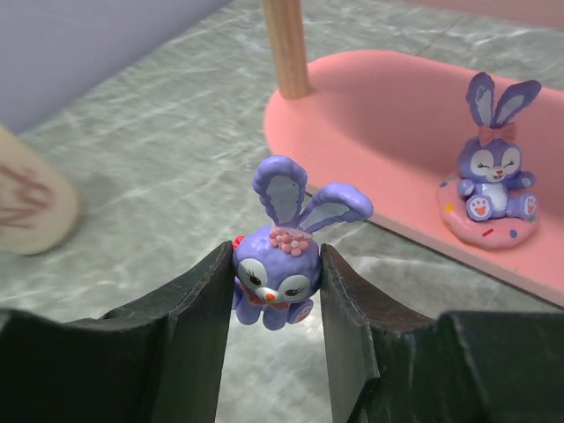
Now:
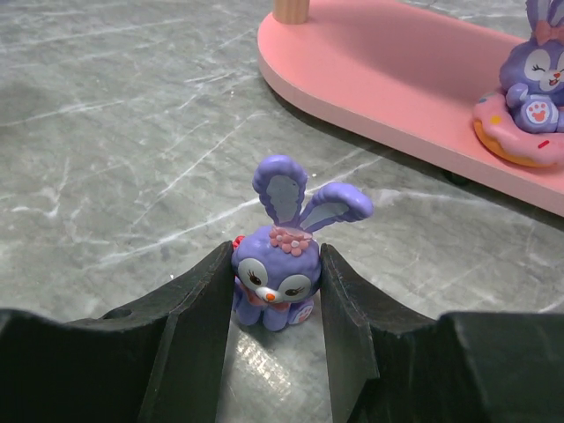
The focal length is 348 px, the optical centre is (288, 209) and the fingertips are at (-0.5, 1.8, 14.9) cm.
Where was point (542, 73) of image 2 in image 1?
[487, 169]
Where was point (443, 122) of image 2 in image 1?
[413, 200]
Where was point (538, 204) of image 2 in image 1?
[495, 275]
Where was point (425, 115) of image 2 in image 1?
[398, 192]
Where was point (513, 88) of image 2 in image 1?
[461, 182]
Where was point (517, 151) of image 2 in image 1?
[466, 236]
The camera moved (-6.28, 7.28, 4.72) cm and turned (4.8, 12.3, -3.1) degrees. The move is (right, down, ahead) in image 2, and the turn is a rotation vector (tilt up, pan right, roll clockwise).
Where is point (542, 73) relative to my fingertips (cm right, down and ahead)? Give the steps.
In image 1: (487, 169)
Lens distortion: small
Without the rotation = (487, 169) rotated by (-4.8, -12.3, 3.1) degrees = (398, 209)
Parallax in x = 398 - 542 = -144 px
Pixels from centre = 398 - 288 = 110 px
Depth = (focal length * move right - pixels from centre * move ahead) / parallax = (348 * (-6.28) - 110 * 4.72) / (-144) = (-2185.44 - 519.2) / (-144) = -2704.64 / (-144) = 18.8 cm
Right of the camera ≈ 13.9 cm
Down from the camera ≈ -7.5 cm
From the fingertips = (right, down, depth) - fingertips = (13.9, -7.5, 18.8) - (-0.5, 1.8, 14.9) = (14.4, -9.3, 3.9) cm
Would closing now pinch that exact spot? no
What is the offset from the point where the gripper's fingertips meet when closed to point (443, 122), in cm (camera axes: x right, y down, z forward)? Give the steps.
In image 1: (413, 200)
Lens distortion: small
Without the rotation = (413, 200) rotated by (-4.8, -12.3, 3.1) degrees = (333, 233)
Parallax in y = 233 - 122 = 111 px
Pixels from centre = 233 - 209 = 24 px
Depth = (focal length * move down - pixels from centre * move ahead) / parallax = (348 * 7.28 - 24 * 4.72) / 111 = (2533.44 - 113.28) / 111 = 2420.16 / 111 = 21.8 cm
Right of the camera = (x - centre x) * depth / focal length = (443 - 288) * 21.8 / 348 = 9.7 cm
Down from the camera = (y - centre y) * depth / focal length = (122 - 209) * 21.8 / 348 = -5.5 cm
From the fingertips = (right, down, depth) - fingertips = (9.7, -5.5, 21.8) - (-0.5, 1.8, 14.9) = (10.2, -7.3, 6.9) cm
Would closing now pinch that exact spot? no
